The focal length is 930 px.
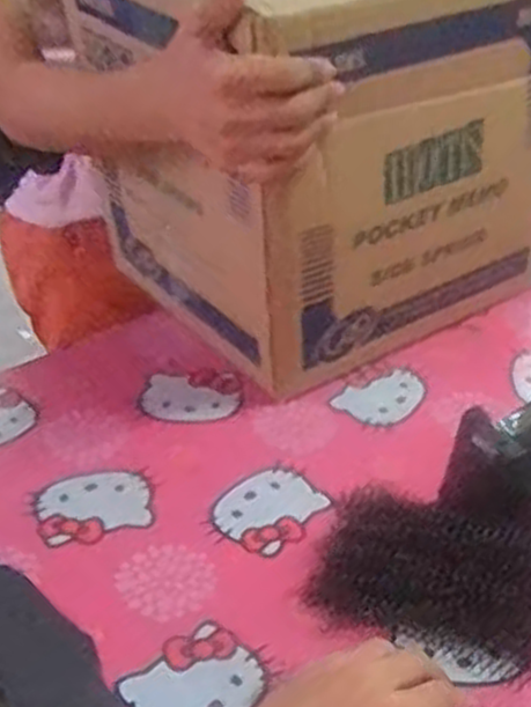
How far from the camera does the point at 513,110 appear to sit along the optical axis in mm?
753

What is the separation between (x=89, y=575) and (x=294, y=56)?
36.4cm

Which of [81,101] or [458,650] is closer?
[458,650]

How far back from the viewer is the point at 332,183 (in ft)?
2.23

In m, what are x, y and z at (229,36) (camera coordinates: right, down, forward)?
(-0.020, -0.200, 0.626)

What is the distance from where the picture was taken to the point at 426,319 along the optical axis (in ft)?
2.66

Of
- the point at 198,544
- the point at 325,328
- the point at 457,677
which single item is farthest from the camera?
the point at 325,328

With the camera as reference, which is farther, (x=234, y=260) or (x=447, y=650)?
(x=234, y=260)

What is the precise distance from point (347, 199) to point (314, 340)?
11.8 cm

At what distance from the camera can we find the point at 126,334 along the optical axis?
0.85m

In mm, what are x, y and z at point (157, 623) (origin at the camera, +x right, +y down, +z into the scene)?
(-68, 172, 584)

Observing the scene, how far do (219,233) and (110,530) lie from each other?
0.25 metres

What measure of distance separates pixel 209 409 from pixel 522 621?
32.5cm

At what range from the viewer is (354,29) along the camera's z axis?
2.106 ft

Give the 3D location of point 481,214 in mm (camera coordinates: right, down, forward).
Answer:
(186, -118, 796)

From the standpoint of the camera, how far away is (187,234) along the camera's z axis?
2.629 ft

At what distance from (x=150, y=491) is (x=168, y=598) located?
0.11 meters

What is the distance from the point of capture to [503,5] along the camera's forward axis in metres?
0.71

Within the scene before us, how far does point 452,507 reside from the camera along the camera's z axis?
0.58 meters

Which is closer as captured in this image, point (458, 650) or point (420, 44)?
point (458, 650)

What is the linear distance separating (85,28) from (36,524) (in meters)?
0.42

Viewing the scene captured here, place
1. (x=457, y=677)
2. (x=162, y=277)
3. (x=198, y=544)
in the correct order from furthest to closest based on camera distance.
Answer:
(x=162, y=277), (x=198, y=544), (x=457, y=677)

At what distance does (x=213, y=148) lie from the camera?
0.65 m
